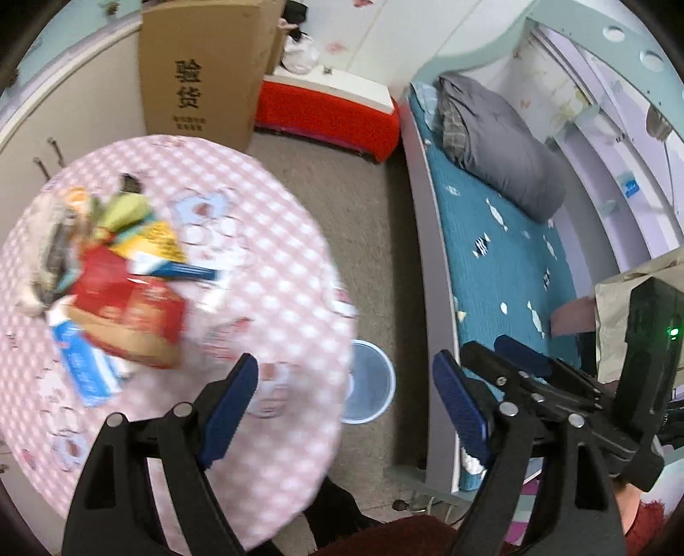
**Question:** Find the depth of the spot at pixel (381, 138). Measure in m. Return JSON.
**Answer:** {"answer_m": 1.254}

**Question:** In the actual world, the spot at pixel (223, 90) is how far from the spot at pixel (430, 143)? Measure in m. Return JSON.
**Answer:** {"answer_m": 0.901}

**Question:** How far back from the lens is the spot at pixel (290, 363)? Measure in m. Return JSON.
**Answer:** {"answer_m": 0.246}

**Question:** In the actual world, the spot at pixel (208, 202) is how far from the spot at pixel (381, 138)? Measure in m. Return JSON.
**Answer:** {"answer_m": 1.259}

